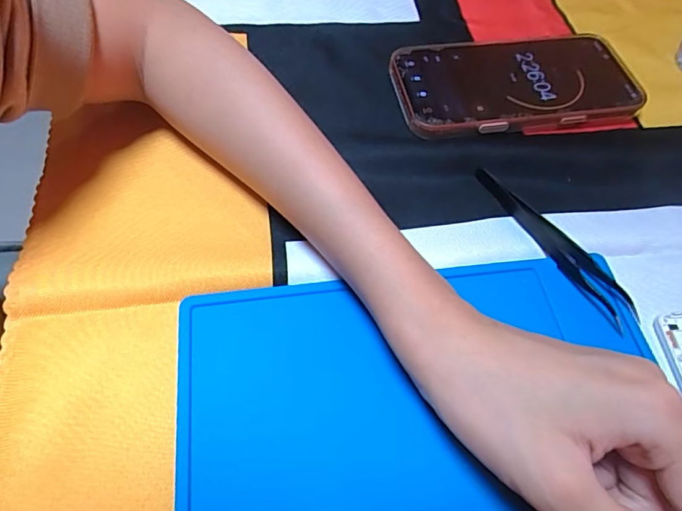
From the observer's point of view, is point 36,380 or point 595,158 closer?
point 36,380

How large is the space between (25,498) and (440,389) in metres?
0.169

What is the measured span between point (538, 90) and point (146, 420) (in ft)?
1.007

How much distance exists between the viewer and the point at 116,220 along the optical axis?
10.17 inches

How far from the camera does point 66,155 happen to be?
0.930 feet

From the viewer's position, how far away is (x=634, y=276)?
10.20 inches

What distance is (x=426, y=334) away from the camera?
184mm

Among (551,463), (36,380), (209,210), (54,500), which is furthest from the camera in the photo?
(209,210)

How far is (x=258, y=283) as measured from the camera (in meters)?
0.239

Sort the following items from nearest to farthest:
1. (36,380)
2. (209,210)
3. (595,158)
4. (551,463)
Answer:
(551,463), (36,380), (209,210), (595,158)

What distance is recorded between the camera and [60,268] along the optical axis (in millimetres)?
239

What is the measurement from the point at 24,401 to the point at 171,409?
0.204 ft

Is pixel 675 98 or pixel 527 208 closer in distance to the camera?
pixel 527 208

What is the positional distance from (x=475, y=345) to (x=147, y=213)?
189mm

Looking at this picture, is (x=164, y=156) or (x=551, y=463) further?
(x=164, y=156)

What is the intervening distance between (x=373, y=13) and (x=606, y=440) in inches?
13.23

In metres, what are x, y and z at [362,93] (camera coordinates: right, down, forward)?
(0.015, -0.113, 0.326)

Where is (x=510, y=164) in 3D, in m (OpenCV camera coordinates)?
(0.104, -0.056, 0.288)

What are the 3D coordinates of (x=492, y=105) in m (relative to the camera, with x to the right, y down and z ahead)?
(0.100, -0.098, 0.307)

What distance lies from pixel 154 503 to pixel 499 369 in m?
0.147

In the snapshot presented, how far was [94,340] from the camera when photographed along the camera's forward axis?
0.722ft

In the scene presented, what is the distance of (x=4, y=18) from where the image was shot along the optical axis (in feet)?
0.630

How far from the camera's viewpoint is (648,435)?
0.150 metres
